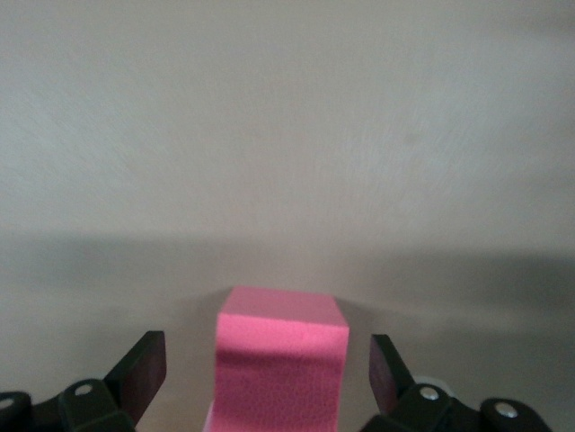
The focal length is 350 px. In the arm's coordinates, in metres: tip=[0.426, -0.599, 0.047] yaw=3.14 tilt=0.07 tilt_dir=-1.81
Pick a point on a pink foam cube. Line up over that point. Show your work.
Pink foam cube: at (280, 339)
Where the gripper would land: (268, 351)
Error right in the picture ≈ 0.006 m
Error up in the picture ≈ 0.010 m
Picture right, in the arm's axes = (cos(yaw), sin(yaw)) = (cos(3.14), sin(3.14)) = (-1.000, 0.002)
Picture up, in the arm's axes = (-sin(yaw), cos(yaw)) = (-0.002, -1.000)
Move = error right × picture right + error up × picture up = 0.006 × (-1.000, 0.002) + 0.010 × (-0.002, -1.000) = (-0.006, -0.010) m
Goal = tip + move = (0.426, -0.599) + (-0.006, -0.010) = (0.420, -0.609) m
Distance to move = √((-0.006)² + (-0.010)²) = 0.012 m
Lined up to begin with (within 0.02 m)? 0.012 < 0.02, so yes
